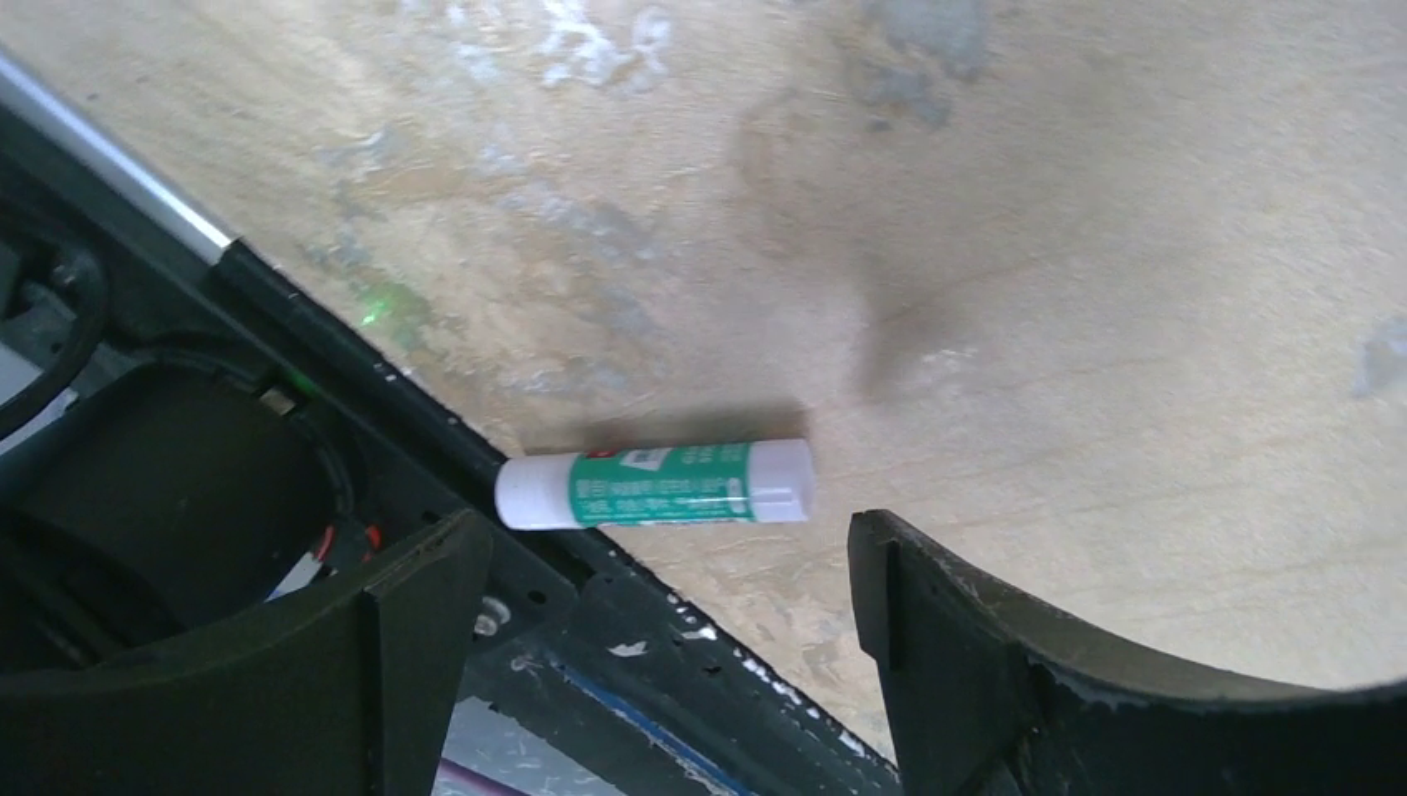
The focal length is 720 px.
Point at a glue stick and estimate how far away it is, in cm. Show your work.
Position in the image: (740, 481)
Edge pixels: (653, 449), (655, 523)
Size in pixels = √((655 − 653)² + (523 − 449)²) = 74 px
Real size ≈ 1.8 cm
Distance from the camera = focal length × real size / size in pixels = 720 × 1.8 / 74 = 17.5 cm
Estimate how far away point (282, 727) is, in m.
0.075
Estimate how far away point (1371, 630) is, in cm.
17.5
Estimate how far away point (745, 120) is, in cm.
13.3
